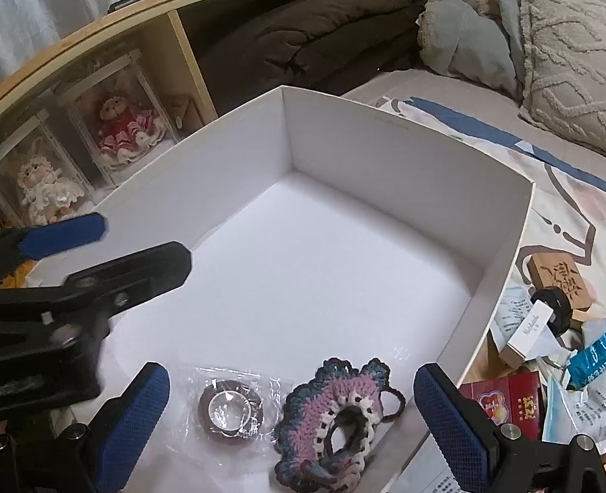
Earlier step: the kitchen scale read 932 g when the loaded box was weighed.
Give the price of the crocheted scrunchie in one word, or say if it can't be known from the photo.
Unknown

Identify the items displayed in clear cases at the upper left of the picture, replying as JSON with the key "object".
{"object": "dolls"}

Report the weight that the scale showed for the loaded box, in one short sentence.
The scale showed 932 g.

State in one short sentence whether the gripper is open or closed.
The gripper is open.

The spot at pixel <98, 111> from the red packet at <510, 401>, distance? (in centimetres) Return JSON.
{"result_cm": 69.9}

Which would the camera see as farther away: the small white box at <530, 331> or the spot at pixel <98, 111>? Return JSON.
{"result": "spot at pixel <98, 111>"}

